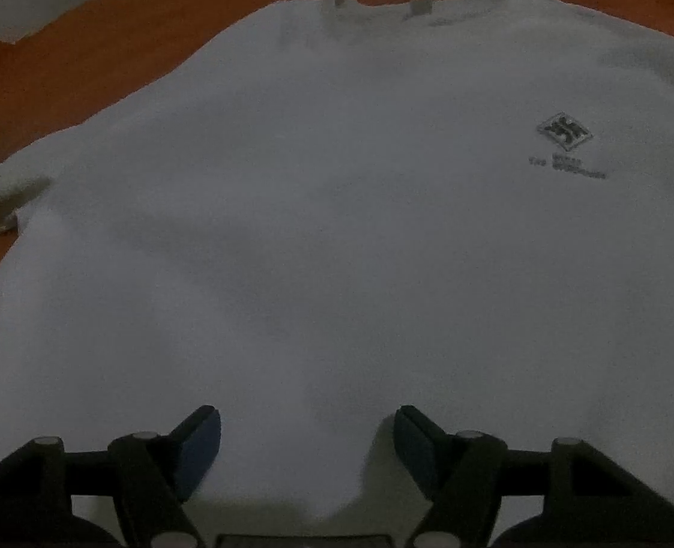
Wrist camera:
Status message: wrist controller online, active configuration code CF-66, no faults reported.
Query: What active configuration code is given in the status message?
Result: The active configuration code is CF-66.
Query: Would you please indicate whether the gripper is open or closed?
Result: The gripper is open.
Query: Could you check which is nearer to the camera, the spot at pixel (97, 348) or the spot at pixel (317, 95)?
Result: Measured from the camera, the closer of the spot at pixel (97, 348) and the spot at pixel (317, 95) is the spot at pixel (97, 348).
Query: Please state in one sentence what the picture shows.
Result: The picture shows a pale garment with a small dark printed emblem, spread out on an orange-brown surface in front of a black gripper.
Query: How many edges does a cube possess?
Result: Twelve edges.
Query: Please compare the small dark logo at (560, 130) and the spot at pixel (272, 143) and say which is nearer to the camera.
Result: In this photo, of the small dark logo at (560, 130) and the spot at pixel (272, 143), the one closer to the camera is the small dark logo at (560, 130).
Query: Tell me the distance from the viewpoint to the white sweatshirt at (309, 216).
Result: The picture puts the white sweatshirt at (309, 216) at a depth of 8.3 in.
Query: If you measured straight from the small dark logo at (560, 130) to the white sweatshirt at (309, 216) with a ruler, what would you get?
Result: The actual distance between the small dark logo at (560, 130) and the white sweatshirt at (309, 216) is close to 5.7 in.
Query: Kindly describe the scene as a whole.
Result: A white or light grey garment lies spread over an orange-brown surface and fills most of the dimly lit view. A small diamond-shaped emblem with dark lettering beneath it is printed toward the upper right. Two black gripper fingers extend into view from the bottom edge.
